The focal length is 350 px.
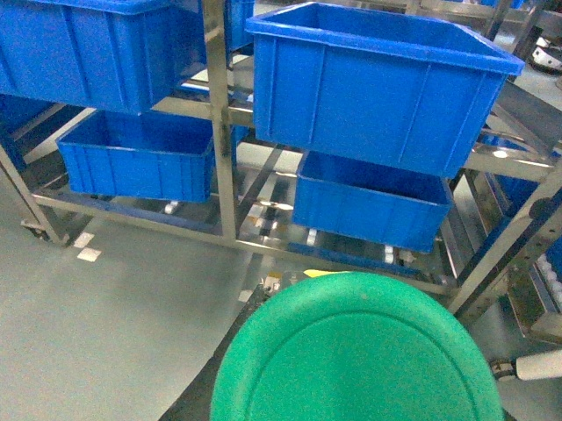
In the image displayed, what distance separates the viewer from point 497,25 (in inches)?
44.18

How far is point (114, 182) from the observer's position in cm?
105.8

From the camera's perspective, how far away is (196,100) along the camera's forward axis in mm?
714

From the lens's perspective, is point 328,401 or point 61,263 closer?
point 328,401

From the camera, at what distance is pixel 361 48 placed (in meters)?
0.439

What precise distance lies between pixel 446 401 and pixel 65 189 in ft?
4.565

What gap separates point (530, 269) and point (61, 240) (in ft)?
4.891

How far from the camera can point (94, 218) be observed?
4.562 ft

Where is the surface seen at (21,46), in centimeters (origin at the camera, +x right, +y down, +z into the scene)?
(-42.0, -26.9, 55.3)

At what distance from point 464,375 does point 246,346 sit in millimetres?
42

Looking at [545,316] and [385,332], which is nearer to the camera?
[385,332]

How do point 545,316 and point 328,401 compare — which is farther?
point 545,316

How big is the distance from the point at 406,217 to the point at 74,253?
1149 mm

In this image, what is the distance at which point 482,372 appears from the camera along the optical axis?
67 mm

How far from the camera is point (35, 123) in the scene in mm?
1120

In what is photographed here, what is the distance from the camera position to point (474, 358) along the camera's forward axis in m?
0.067

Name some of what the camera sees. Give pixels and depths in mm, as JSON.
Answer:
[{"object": "round green-capped push-button", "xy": [355, 351], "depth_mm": 73}]

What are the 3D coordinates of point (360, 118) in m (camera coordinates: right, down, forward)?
(0.105, -0.142, 0.509)
